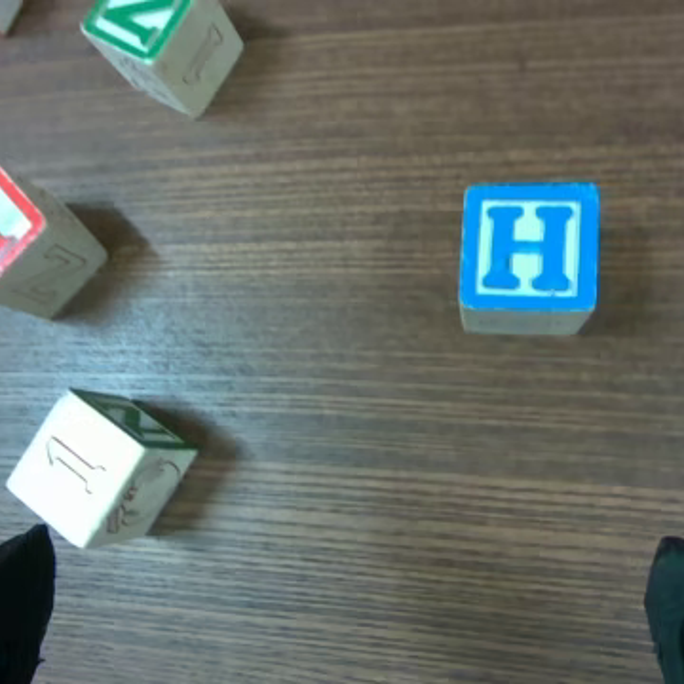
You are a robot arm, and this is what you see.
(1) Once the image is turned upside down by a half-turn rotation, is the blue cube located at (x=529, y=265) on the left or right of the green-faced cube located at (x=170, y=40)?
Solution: left
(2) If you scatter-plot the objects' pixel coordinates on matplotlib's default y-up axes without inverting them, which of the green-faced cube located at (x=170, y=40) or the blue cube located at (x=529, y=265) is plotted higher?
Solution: the blue cube
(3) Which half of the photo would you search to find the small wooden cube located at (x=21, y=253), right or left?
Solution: left
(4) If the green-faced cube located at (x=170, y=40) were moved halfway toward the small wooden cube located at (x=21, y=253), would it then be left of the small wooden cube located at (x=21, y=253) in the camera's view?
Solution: no
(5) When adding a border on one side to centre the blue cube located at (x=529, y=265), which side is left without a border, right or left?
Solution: left
